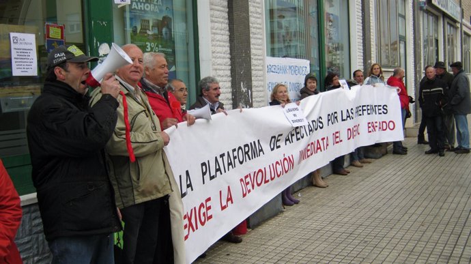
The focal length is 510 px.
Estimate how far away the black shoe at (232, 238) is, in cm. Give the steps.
Edge pixels: (224, 235), (242, 241)
Real size parallel to the image plane ≈ 20.0 cm
Apparent size = √((242 - 224)² + (241 - 235)²) = 19 px
Distance = focal length · real size / apparent size = 510 · 20.0 / 19 = 536.8 cm
